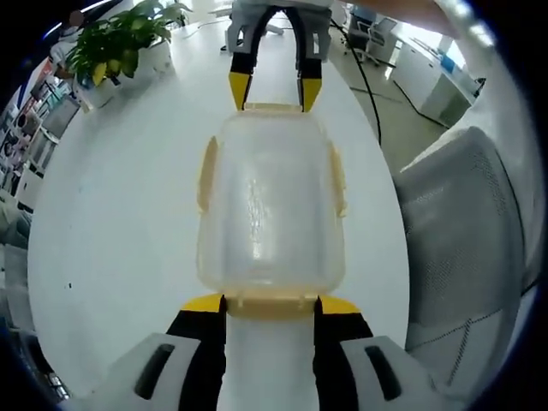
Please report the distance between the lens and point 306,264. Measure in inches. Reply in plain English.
Point 306,264 appears at a camera distance of 6.4 inches.
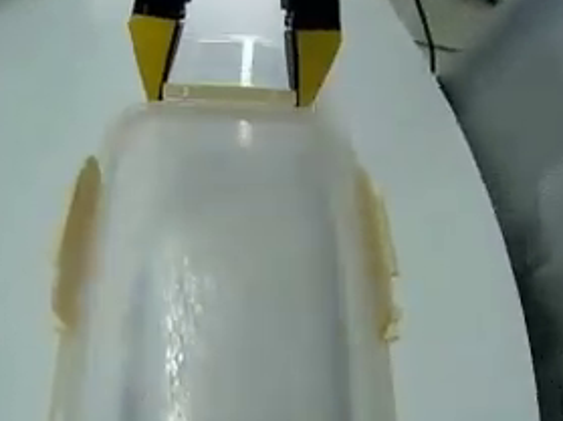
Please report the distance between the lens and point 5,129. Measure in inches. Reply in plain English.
Point 5,129 appears at a camera distance of 12.3 inches.
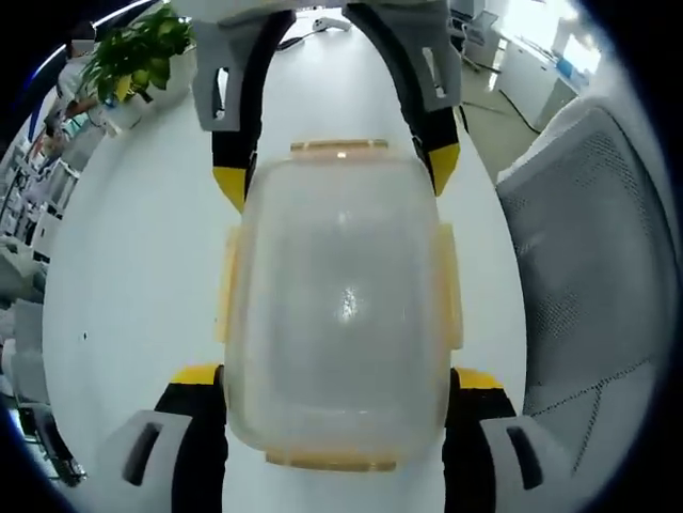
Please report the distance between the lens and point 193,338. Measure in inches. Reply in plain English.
Point 193,338 appears at a camera distance of 6.6 inches.
